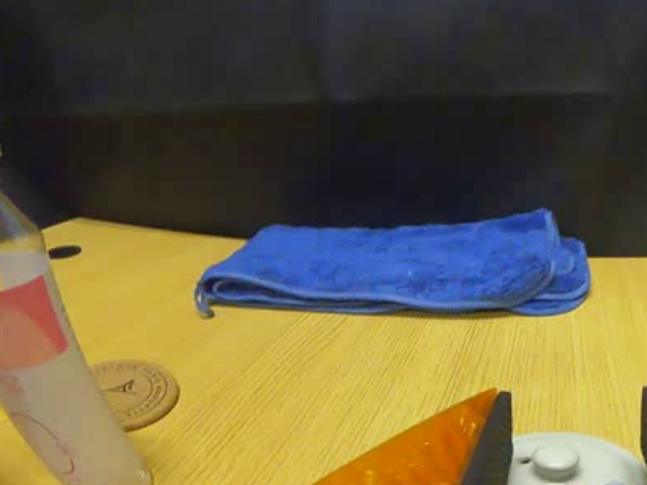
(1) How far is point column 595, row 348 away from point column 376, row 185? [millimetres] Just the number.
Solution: 311
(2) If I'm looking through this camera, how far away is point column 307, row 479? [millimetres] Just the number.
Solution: 253
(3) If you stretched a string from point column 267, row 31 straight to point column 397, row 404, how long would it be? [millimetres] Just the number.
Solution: 447
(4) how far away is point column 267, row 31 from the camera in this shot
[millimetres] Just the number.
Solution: 544
